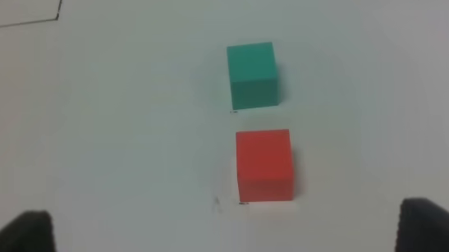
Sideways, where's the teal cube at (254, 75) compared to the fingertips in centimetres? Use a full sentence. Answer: The TCP must translate sideways to align with the teal cube at (254, 75), by 3.8 cm right.
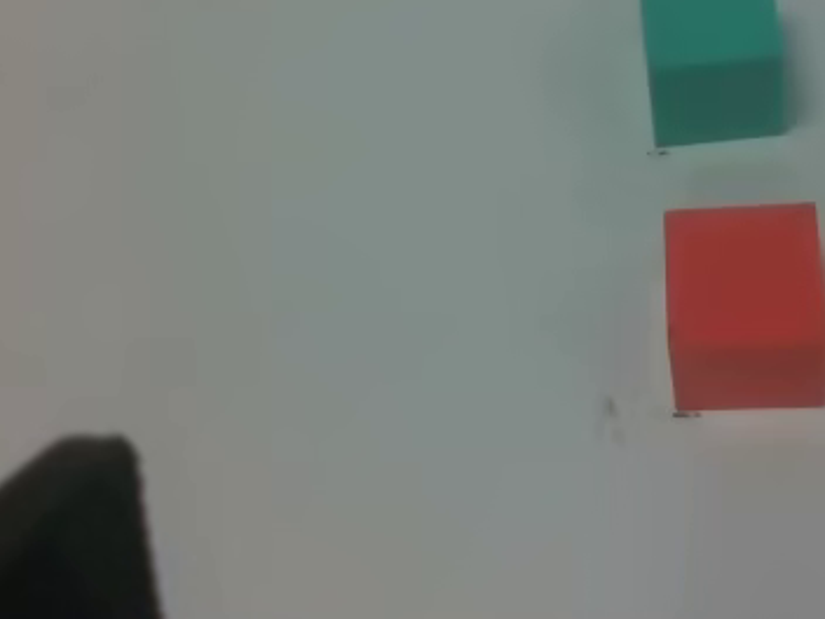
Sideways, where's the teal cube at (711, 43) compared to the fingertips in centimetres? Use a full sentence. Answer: The TCP must translate sideways to align with the teal cube at (711, 43), by 3.7 cm right.
